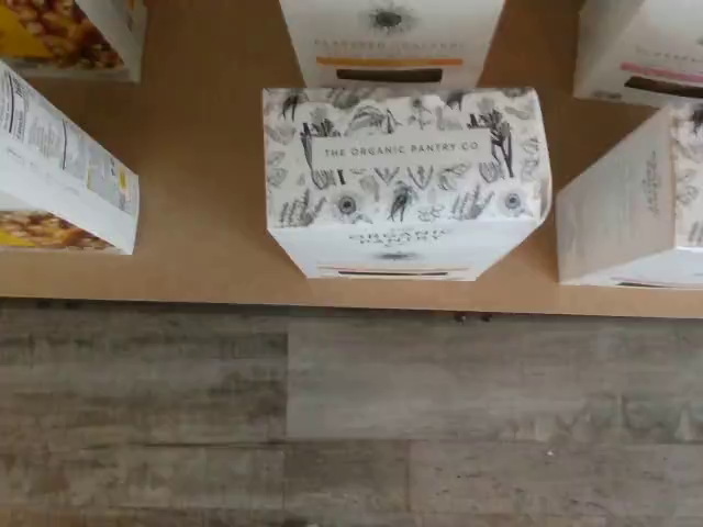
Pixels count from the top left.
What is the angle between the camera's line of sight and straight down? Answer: 8°.
